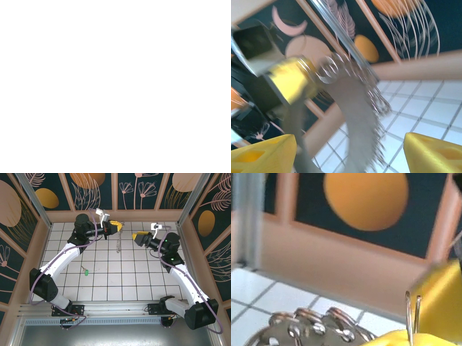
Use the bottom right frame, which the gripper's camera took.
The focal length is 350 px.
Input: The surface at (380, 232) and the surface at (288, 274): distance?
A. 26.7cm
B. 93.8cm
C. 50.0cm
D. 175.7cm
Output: A. 26.7cm
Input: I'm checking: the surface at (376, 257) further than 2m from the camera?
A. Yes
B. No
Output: B. No
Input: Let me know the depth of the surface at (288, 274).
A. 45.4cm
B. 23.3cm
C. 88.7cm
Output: C. 88.7cm
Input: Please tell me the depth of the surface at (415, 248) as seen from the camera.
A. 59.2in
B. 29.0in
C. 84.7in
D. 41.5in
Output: B. 29.0in
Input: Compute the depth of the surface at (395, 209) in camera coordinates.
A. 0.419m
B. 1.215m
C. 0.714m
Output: C. 0.714m
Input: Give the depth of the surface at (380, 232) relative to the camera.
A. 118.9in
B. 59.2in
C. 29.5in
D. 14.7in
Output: C. 29.5in
